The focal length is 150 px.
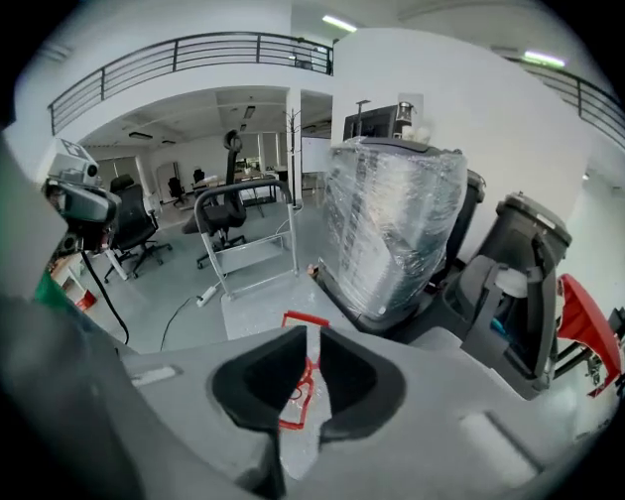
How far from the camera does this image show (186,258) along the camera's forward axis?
4.992 ft

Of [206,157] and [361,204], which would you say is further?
[206,157]

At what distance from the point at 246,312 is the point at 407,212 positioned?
0.959 metres

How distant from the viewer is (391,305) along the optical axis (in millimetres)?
669

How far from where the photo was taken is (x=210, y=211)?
3.892 ft

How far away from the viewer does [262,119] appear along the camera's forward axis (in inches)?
174.04

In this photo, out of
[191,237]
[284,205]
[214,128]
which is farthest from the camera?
[214,128]

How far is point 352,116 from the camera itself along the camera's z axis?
6.190 feet

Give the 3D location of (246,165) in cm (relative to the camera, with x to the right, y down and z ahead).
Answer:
(-285.2, -369.8, 571.9)

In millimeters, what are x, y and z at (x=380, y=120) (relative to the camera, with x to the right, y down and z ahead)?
(858, -1637, 1462)

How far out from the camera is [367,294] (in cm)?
71.6

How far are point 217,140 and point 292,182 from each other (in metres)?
4.684

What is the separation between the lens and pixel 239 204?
1272 mm

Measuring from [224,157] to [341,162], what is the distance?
21.130ft

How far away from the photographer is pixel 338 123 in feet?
8.325

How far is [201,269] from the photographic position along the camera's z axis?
1.381m

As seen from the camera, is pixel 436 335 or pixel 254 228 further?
pixel 254 228

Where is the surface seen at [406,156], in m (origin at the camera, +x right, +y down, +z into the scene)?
(0.313, -0.314, 0.409)

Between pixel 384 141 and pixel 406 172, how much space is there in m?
0.168

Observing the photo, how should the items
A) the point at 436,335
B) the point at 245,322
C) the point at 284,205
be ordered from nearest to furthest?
the point at 436,335
the point at 245,322
the point at 284,205

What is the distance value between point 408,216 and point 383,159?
229 millimetres

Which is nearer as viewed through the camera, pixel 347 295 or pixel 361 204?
pixel 361 204

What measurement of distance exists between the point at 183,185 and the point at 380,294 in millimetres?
7206
